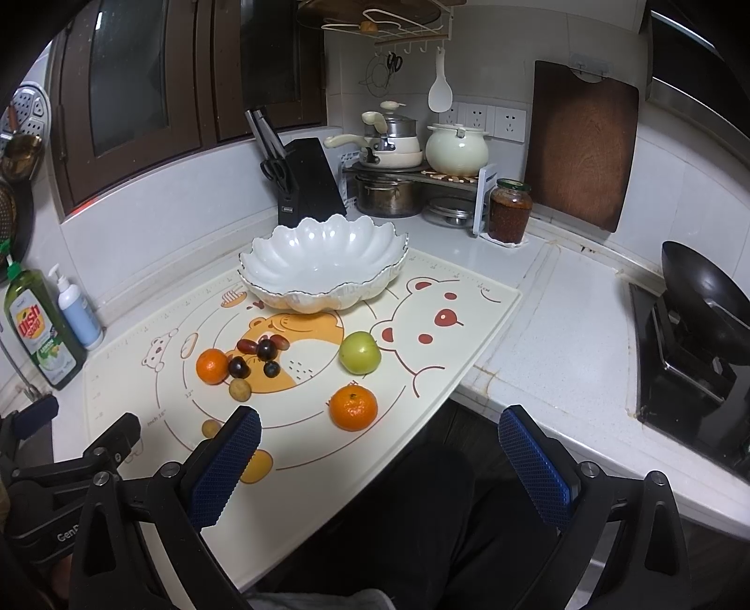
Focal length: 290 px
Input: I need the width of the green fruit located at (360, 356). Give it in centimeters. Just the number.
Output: 4
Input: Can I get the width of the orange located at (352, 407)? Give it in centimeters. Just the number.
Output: 5
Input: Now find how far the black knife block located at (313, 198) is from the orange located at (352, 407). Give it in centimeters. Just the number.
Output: 53
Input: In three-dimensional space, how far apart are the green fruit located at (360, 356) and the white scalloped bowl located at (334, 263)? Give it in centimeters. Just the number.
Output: 28
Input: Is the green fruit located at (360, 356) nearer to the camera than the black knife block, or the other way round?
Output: green fruit
